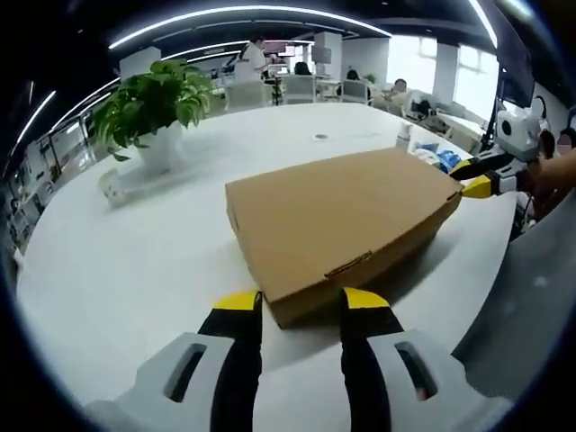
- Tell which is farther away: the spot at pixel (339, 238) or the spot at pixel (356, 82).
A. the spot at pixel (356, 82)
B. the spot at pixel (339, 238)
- A.
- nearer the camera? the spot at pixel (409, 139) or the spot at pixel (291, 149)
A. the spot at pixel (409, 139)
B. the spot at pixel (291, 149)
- A.
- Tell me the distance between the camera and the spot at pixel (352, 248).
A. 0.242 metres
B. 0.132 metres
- B.
